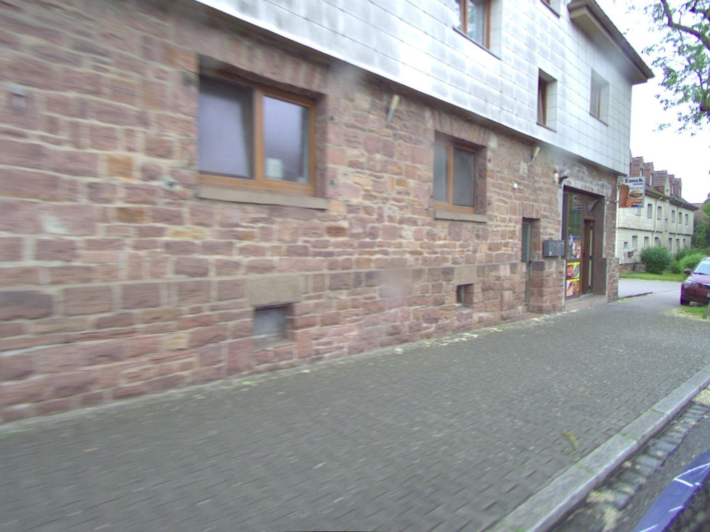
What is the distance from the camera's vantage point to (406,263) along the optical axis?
21.3 feet

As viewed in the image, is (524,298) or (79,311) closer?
(79,311)

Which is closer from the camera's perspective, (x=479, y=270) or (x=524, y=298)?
(x=479, y=270)

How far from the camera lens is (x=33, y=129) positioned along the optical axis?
3189mm

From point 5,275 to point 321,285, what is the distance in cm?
301

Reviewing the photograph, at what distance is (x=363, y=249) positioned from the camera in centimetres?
584

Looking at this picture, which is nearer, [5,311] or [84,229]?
[5,311]

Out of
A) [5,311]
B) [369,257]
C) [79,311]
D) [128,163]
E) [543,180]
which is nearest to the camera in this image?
[5,311]

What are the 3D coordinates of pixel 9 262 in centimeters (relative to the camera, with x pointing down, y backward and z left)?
(-2, -313, 254)

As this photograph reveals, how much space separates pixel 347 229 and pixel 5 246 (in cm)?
351

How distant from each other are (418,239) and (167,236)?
150 inches

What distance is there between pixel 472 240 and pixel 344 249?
3.11 meters

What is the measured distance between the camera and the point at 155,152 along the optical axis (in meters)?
3.84

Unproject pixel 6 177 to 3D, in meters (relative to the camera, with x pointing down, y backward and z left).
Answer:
(-0.62, -3.09, 2.54)

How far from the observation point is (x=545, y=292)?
998 cm

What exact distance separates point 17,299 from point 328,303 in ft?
10.1

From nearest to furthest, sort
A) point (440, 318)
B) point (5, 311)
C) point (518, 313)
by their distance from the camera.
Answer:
point (5, 311), point (440, 318), point (518, 313)

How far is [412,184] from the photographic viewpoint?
6.54 metres

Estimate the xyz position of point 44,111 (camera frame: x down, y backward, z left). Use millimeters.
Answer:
(-1143, -3257, 2380)

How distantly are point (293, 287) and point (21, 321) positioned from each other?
2.51 m

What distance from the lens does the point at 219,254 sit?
435cm

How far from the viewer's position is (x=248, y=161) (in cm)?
476

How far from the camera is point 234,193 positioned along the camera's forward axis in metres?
4.38
